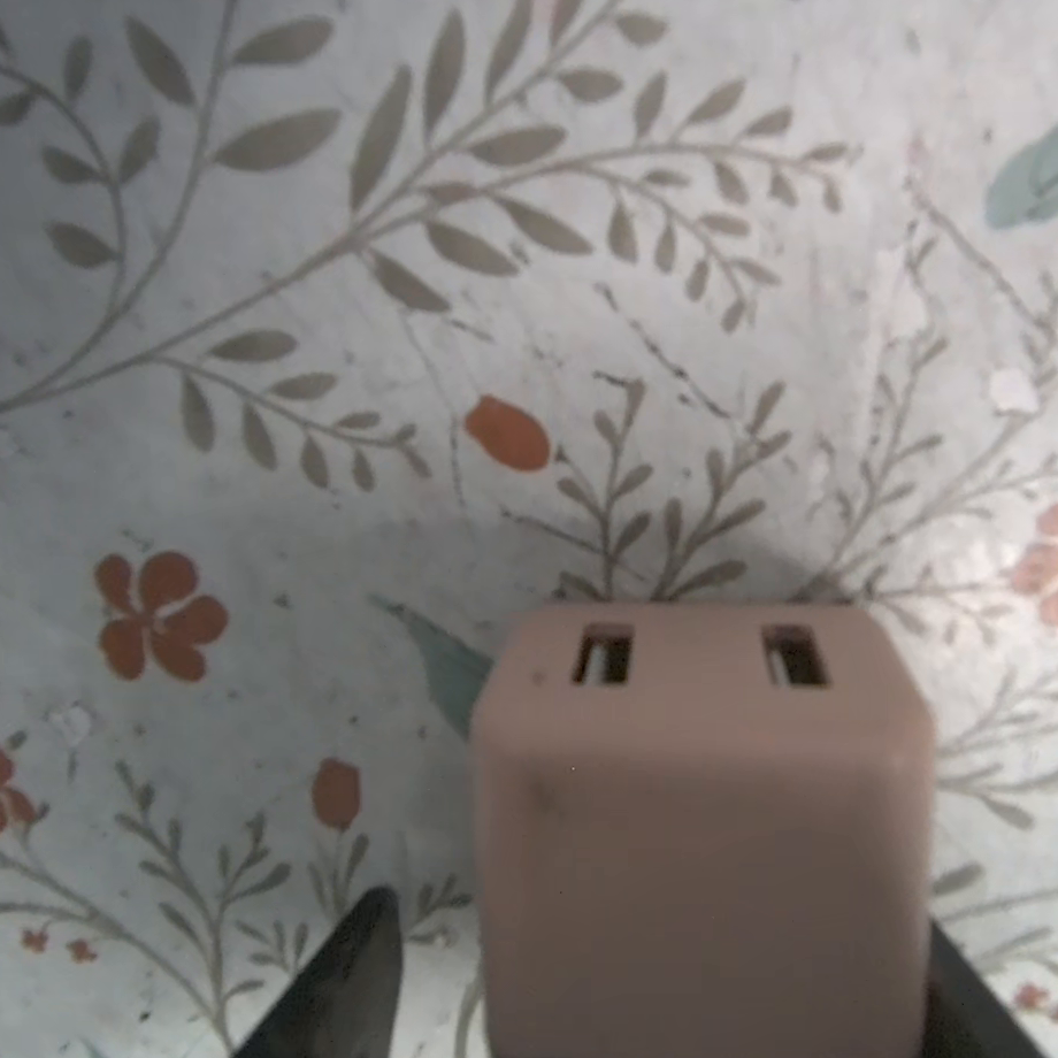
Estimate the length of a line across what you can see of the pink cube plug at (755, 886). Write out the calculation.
Actual span ≈ 3.8 cm
Opposite edges: (480, 881), (928, 890)
Apparent span = √((928 − 480)² + (890 − 881)²) = 448 px
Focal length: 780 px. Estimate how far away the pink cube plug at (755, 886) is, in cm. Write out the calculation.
Depth = focal length × actual span ÷ apparent span = 780 × 3.8 ÷ 448 = 6.6 cm
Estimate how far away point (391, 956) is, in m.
0.09
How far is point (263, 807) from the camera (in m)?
0.10
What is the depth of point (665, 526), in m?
0.09
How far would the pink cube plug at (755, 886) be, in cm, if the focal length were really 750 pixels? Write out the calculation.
Depth = focal length × actual span ÷ apparent span = 750 × 3.8 ÷ 448 = 6.4 cm
